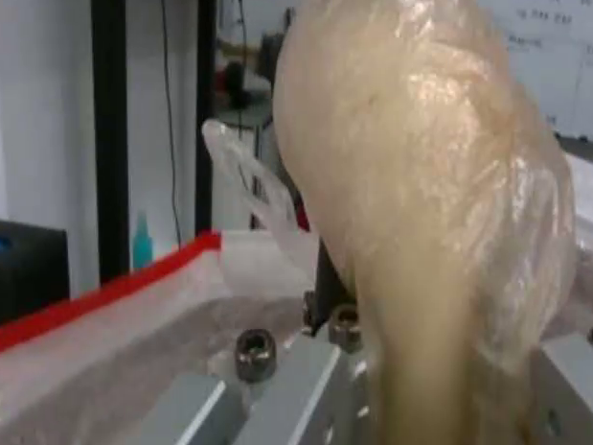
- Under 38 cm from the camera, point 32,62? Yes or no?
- No
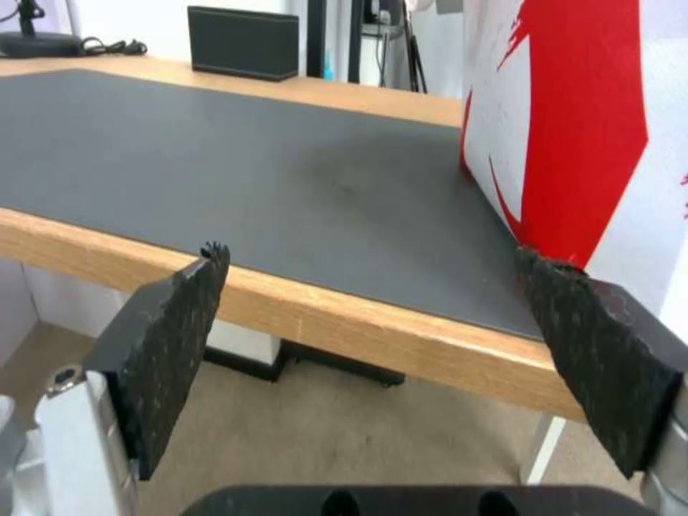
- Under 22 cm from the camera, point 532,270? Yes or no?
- Yes
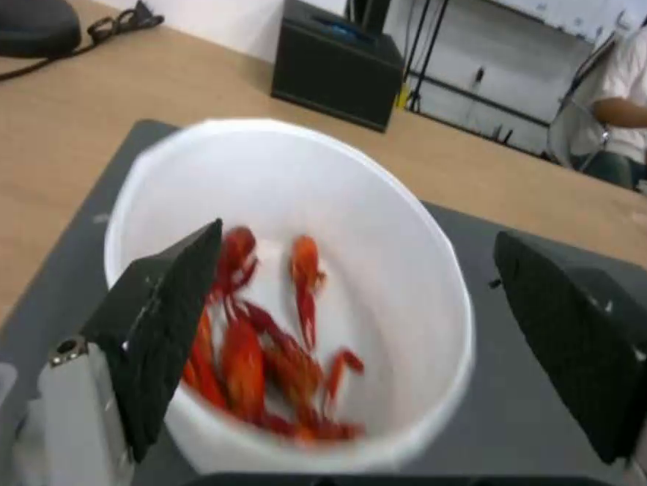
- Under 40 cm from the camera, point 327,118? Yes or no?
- No
